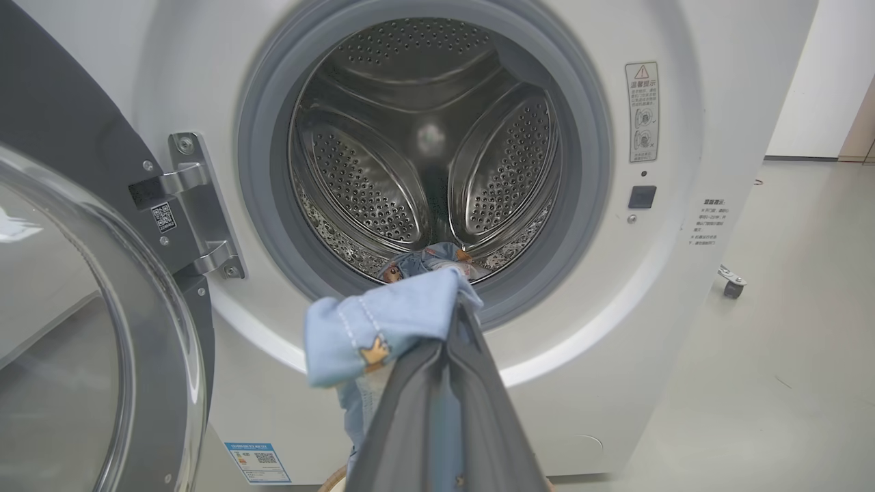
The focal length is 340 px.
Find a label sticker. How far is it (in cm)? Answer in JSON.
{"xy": [642, 77], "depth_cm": 26.0}
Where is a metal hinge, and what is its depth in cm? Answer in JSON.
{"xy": [186, 183], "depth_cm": 26.5}
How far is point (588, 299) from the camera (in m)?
0.37
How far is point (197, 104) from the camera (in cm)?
25.5
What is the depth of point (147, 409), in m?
0.20
